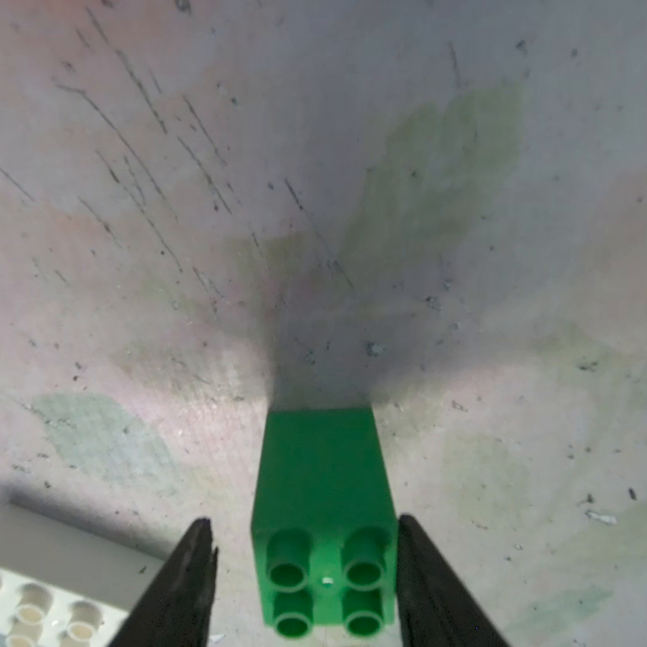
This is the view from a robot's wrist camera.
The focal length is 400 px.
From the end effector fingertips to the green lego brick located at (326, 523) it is 1.6 cm.
